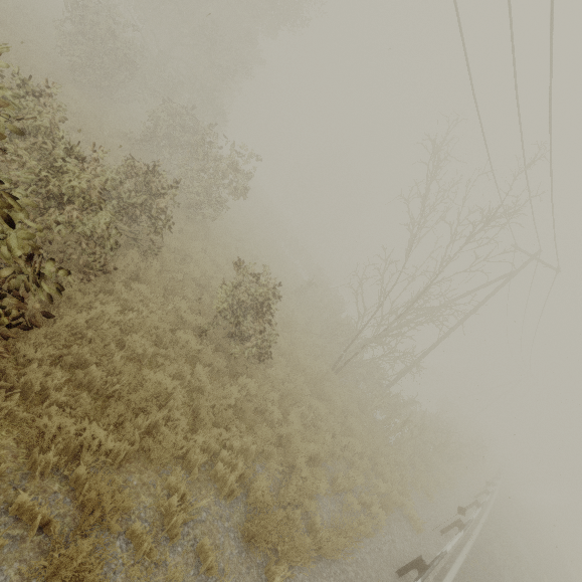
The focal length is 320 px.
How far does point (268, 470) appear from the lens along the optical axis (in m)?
6.82

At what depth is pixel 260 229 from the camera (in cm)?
2887

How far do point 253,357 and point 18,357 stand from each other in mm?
5371

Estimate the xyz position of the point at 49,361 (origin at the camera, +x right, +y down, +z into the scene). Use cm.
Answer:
(-351, 103, 477)

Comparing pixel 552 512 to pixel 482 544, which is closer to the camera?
pixel 482 544

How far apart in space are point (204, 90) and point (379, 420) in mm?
23329

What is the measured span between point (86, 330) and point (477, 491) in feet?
82.6

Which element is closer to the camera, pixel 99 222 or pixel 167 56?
pixel 99 222

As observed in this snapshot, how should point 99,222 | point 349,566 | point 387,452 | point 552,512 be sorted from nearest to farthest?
1. point 99,222
2. point 349,566
3. point 387,452
4. point 552,512

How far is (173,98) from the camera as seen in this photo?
20742mm

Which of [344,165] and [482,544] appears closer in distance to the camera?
[482,544]

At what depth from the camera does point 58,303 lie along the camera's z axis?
5773mm

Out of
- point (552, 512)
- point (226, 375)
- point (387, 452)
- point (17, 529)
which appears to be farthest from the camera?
point (552, 512)

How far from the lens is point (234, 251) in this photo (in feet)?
53.6

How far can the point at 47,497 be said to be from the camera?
368 cm

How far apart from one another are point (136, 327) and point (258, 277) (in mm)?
3274

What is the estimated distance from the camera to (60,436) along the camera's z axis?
13.2 feet

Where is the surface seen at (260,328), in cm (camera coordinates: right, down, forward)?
(-76, 97, 829)

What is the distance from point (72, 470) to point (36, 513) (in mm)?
788
